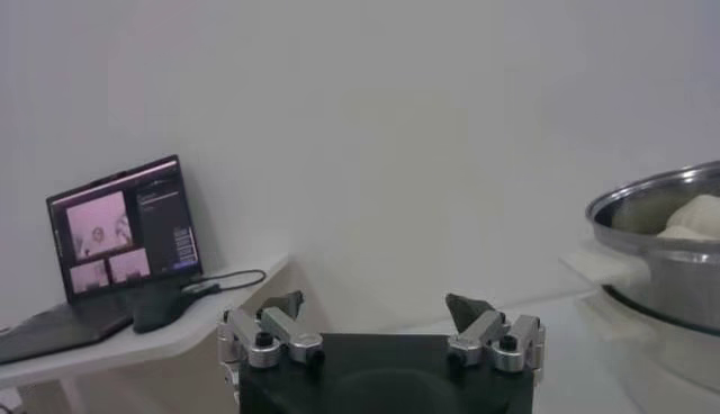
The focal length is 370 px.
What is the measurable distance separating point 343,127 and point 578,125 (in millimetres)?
427

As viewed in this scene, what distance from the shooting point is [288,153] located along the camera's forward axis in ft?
2.48

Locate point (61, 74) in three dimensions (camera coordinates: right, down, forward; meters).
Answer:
(-0.681, -0.303, 0.830)

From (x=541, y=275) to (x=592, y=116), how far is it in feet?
0.98

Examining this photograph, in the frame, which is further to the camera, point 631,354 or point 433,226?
point 433,226

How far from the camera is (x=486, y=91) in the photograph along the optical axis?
0.67 meters

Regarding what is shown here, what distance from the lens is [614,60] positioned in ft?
2.05

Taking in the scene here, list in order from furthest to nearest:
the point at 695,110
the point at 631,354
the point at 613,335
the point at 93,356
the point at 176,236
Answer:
the point at 176,236
the point at 695,110
the point at 93,356
the point at 631,354
the point at 613,335

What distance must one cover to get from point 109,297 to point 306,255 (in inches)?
16.74

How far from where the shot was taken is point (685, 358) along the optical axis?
1.000 feet

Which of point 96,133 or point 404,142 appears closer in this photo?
point 404,142

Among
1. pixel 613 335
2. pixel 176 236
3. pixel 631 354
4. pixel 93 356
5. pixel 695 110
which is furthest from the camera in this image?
pixel 176 236

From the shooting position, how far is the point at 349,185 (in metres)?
0.74

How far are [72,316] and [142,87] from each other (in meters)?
0.49

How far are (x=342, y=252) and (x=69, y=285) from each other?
2.136 feet

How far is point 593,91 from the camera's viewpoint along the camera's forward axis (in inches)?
25.12

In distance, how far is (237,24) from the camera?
2.425 feet

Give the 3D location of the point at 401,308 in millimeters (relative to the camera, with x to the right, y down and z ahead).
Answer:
(80, 203, 753)

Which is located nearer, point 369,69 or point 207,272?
point 369,69

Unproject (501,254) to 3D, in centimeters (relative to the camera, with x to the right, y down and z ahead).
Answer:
(26.5, 8.8, 70.2)

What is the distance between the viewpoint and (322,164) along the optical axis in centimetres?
74.6

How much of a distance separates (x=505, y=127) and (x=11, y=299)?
1251mm

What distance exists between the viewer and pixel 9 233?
91.5 centimetres
